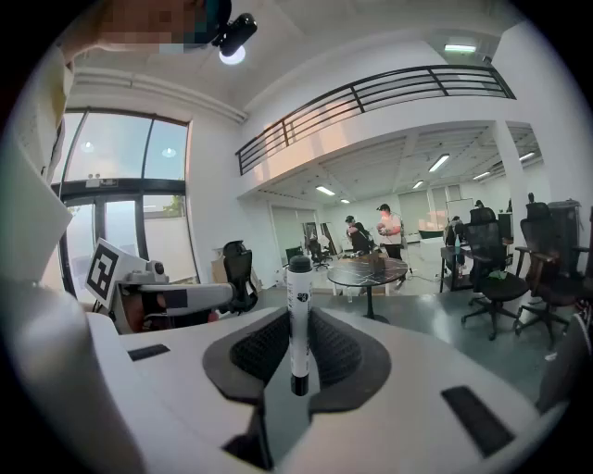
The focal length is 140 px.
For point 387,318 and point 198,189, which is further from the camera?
point 198,189

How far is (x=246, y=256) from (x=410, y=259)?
5.035 m

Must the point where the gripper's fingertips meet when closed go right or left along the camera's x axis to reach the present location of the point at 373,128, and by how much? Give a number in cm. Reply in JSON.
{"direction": "right", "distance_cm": 113.8}

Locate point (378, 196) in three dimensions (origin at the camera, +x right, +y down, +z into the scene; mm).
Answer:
(4010, -2187, 6445)

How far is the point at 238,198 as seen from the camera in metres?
3.603

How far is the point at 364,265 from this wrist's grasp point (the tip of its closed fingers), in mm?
1588

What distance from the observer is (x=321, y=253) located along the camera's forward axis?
5457 millimetres

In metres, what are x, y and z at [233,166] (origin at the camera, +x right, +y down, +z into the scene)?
(-1.889, -2.083, 3.493)

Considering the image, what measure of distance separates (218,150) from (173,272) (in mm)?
3238

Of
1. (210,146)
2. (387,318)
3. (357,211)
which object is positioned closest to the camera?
(387,318)

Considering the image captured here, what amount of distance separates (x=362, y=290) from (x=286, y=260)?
3.235 metres

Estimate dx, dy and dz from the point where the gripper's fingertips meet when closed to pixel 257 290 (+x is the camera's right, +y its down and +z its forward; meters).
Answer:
(-1.072, 1.234, 3.254)

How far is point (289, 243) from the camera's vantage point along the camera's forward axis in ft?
18.032

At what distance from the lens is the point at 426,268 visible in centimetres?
298.3

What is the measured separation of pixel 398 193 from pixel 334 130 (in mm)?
5886

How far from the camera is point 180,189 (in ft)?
8.178

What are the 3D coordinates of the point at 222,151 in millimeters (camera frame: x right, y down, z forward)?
(-2122, -2439, 3216)

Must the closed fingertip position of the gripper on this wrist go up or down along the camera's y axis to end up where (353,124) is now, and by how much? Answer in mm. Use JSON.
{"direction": "up", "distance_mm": 1905}

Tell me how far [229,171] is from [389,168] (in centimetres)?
465.5

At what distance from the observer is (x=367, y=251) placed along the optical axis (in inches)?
122.70

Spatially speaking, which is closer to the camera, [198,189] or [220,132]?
[198,189]

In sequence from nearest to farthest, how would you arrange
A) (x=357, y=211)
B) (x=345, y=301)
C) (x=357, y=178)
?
(x=345, y=301) < (x=357, y=178) < (x=357, y=211)

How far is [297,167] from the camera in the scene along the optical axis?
2.486 m

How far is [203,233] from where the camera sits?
2.744 metres

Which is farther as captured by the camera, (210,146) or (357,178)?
(357,178)

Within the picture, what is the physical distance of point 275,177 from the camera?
109.74 inches

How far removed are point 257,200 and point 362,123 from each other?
3447mm
